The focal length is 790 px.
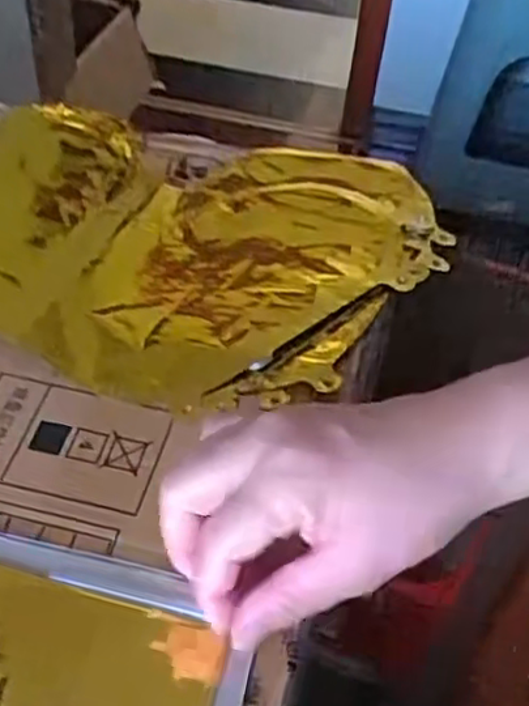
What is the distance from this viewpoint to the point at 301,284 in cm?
45.7

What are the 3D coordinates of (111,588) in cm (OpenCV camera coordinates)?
(-6.2, 9.5, 30.5)

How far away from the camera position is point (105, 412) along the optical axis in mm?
378

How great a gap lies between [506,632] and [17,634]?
0.482m

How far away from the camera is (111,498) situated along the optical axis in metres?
0.341

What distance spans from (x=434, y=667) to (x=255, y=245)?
390 millimetres

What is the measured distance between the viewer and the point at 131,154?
548 millimetres

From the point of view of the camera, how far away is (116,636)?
288mm

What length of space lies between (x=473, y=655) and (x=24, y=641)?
1.539ft

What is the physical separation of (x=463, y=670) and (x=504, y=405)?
41.8 centimetres

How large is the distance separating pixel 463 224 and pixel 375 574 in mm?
1764

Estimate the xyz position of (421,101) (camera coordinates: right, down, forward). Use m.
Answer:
(0.372, -0.575, 2.173)

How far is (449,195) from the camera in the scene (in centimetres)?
196.3

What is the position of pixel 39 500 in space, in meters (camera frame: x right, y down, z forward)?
(-0.099, 0.065, 0.338)

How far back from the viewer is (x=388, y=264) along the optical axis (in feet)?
1.568

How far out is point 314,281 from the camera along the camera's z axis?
1.504ft

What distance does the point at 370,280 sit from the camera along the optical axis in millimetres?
466
